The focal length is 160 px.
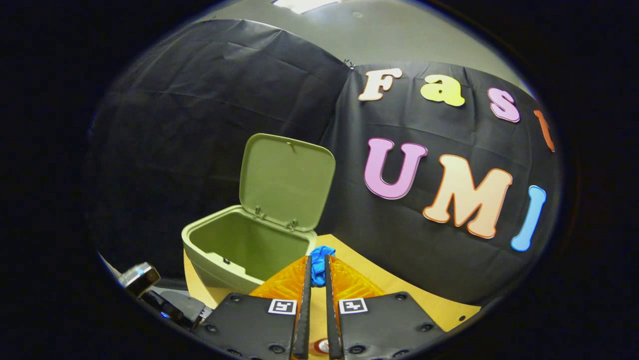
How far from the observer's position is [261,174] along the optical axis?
27.9 centimetres

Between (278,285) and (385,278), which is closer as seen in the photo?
(278,285)

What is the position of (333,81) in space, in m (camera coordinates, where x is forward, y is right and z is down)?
(0.802, 0.127, -0.822)

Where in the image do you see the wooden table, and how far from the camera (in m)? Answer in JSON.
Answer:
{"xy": [399, 285], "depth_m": 0.516}

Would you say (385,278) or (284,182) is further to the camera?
(385,278)

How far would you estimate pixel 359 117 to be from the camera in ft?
2.789

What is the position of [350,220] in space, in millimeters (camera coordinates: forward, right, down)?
(873, 202, 155)

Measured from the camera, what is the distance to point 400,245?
0.605 metres

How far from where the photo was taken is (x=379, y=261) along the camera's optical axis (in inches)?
26.62

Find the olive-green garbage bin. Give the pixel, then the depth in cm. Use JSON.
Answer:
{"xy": [219, 260], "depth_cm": 16.3}

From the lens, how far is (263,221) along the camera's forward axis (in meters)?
0.315

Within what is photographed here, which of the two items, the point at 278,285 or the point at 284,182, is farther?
the point at 284,182

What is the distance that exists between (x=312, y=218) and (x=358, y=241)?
0.586 metres

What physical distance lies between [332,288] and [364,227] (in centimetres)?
75.1

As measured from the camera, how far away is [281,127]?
2.607 ft

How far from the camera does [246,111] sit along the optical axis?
0.623m

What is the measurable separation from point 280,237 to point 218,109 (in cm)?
65.4

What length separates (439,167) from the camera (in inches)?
19.63

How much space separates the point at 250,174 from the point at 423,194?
0.619 m
